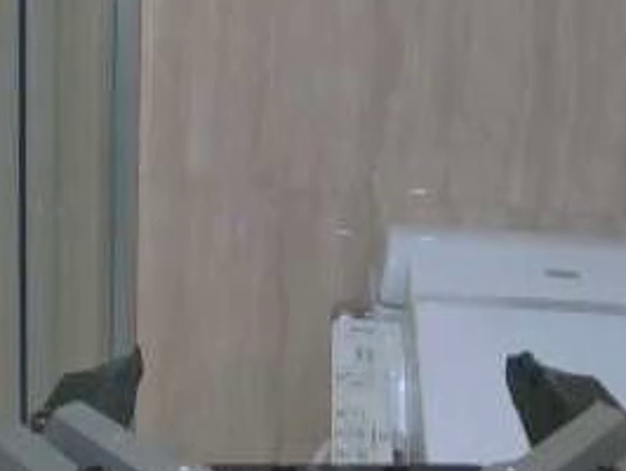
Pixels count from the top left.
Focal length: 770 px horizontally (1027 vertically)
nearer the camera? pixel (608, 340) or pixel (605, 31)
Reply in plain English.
Pixel (608, 340) is nearer the lens.
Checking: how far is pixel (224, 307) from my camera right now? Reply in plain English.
1.206 m, roughly.
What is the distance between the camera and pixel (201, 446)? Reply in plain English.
Pixel (201, 446) sits about 1.230 m away.
